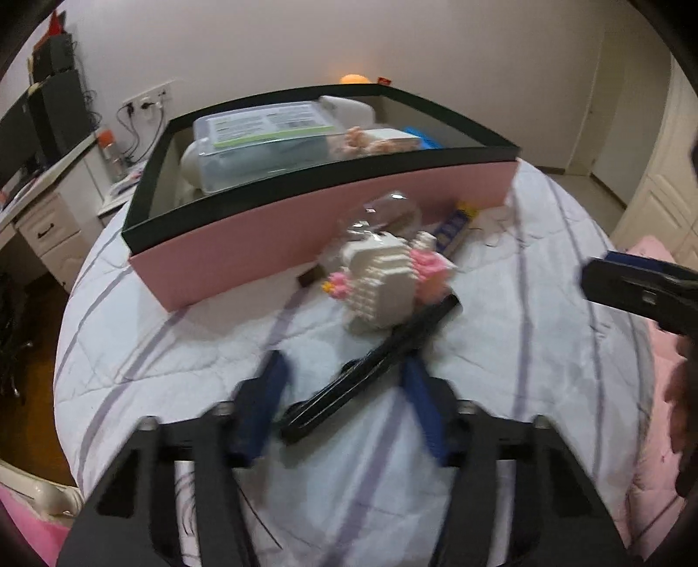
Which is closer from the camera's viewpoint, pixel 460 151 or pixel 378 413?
pixel 378 413

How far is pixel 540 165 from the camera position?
6.284 feet

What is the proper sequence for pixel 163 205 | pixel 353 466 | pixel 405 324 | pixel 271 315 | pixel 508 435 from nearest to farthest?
1. pixel 508 435
2. pixel 353 466
3. pixel 405 324
4. pixel 271 315
5. pixel 163 205

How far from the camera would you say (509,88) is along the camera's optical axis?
1.23 meters

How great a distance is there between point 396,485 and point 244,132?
0.616ft

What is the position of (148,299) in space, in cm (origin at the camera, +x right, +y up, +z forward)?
(-12.2, -0.8, 13.6)

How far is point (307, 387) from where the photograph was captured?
0.11m

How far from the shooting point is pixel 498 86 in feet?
3.96

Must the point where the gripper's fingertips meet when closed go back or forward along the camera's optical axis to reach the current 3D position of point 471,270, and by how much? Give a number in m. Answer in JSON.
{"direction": "forward", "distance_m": 0.027}

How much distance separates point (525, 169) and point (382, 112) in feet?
0.69

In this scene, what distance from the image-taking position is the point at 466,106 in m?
1.31

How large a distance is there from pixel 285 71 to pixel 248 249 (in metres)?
1.27

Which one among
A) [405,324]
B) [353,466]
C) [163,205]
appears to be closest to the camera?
[353,466]

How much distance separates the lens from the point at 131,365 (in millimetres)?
108

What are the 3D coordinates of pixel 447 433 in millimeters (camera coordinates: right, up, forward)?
(32, -44, 68)

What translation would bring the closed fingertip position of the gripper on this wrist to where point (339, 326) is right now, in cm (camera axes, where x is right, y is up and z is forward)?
(-0.1, 1.5, 0.0)

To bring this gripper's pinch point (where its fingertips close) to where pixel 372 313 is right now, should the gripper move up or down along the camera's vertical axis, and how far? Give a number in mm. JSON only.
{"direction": "up", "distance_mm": 24}

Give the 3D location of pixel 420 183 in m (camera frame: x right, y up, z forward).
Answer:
(0.047, 0.063, 0.150)

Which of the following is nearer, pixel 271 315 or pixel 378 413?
pixel 378 413

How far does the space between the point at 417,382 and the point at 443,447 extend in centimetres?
3.2

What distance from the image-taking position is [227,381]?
4.33 inches

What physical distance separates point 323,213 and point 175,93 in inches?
50.59

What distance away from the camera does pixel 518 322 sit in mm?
132

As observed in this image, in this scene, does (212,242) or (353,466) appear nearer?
(353,466)

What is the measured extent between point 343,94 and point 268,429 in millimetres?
368

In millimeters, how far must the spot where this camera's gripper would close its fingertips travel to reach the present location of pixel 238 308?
61

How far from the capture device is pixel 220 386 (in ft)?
0.35
